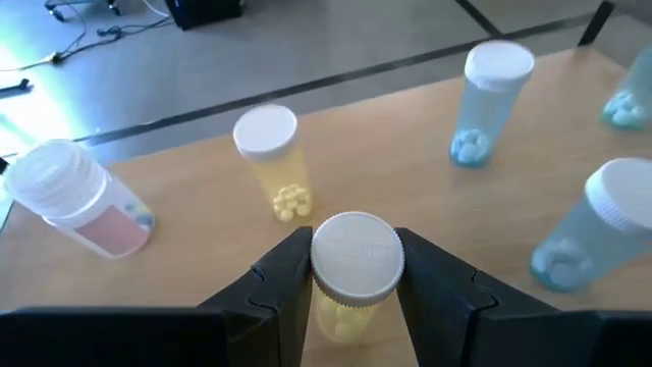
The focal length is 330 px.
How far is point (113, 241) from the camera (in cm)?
16.5
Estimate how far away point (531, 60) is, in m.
0.14
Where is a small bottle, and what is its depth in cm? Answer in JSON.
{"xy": [499, 65], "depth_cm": 13.9}
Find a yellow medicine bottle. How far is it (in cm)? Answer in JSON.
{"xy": [266, 136], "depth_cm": 13.1}
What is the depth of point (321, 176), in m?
0.19
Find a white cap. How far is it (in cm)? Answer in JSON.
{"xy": [357, 250], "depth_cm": 9.2}
